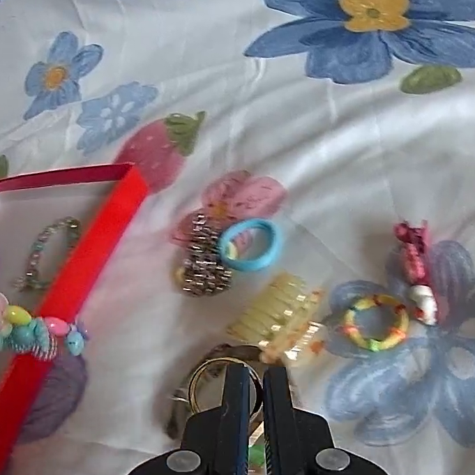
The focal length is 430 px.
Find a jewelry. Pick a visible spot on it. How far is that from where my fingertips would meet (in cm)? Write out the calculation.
Where the fingertips would meet: at (253, 382), depth: about 12.9 cm
Jewelry: at (398, 333), depth: about 18.1 cm
Ahead = object depth - fingertip depth = 18.1 - 12.9 = 5.2 cm
Right of the fingertips: about 6.5 cm
Down from the fingertips: about -0.6 cm
Straight-line distance = sqrt(ahead^2 + right^2 + down^2) = sqrt(5.2^2 + 6.5^2 + (-0.6)^2) = 8.3 cm
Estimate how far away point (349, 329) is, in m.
0.189
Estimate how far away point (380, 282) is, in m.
0.206
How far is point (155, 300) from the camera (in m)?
0.250
